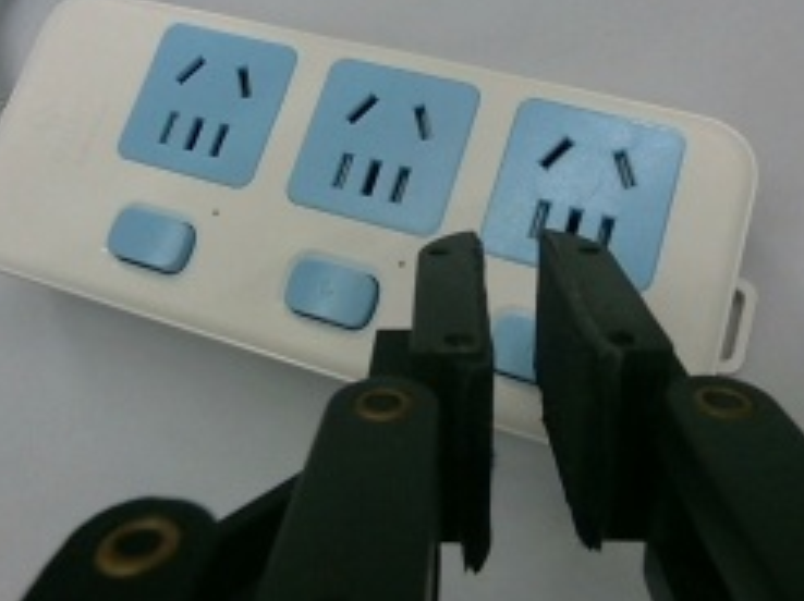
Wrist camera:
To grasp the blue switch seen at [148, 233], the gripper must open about 1.2 cm.
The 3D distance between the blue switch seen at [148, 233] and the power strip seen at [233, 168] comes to 2.3 cm.
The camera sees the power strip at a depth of 15.3 cm.
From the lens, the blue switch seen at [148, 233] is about 15.0 cm away.
